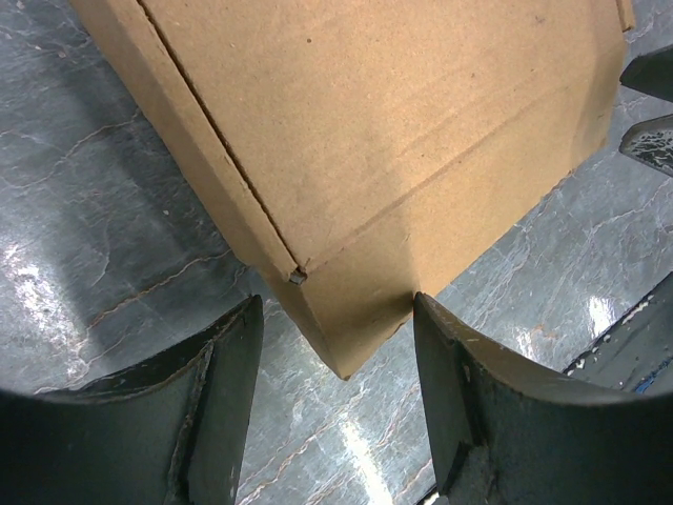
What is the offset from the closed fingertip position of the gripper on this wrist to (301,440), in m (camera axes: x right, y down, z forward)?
(-0.015, 0.059, 0.024)

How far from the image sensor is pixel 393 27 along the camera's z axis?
11.6 centimetres

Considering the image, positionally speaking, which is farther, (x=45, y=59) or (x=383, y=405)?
(x=383, y=405)

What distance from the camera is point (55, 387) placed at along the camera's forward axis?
0.129 m

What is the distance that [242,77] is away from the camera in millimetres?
97

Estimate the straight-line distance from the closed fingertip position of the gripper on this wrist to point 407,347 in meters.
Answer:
0.063

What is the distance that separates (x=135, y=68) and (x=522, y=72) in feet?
0.404

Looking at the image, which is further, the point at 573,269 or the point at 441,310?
the point at 573,269

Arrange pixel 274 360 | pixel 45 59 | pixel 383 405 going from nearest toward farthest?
pixel 45 59 → pixel 274 360 → pixel 383 405

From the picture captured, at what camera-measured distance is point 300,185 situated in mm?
107

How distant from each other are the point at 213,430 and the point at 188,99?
0.244 feet

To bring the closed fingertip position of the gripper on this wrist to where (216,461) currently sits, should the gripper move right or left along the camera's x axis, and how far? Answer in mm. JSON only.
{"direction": "left", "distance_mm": 27}

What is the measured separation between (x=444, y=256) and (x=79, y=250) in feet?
0.396

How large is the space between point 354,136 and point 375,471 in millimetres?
158

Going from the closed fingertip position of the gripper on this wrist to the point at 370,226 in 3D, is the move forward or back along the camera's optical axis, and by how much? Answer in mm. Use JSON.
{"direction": "back", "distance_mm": 28}

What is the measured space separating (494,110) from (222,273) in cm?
11.1

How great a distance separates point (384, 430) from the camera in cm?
19.5

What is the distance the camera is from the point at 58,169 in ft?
0.408

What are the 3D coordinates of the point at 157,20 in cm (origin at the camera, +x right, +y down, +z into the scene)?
(-3.9, -4.9, 8.7)

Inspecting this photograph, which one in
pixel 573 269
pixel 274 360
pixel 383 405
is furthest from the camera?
pixel 573 269

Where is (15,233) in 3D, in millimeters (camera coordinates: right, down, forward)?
(-97, -6, 121)

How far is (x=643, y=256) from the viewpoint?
0.296m

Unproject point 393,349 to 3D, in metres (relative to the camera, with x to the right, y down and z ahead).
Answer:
(0.024, 0.045, 0.193)

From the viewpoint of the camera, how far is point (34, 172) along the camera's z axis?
0.122 meters

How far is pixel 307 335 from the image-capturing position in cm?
13.3
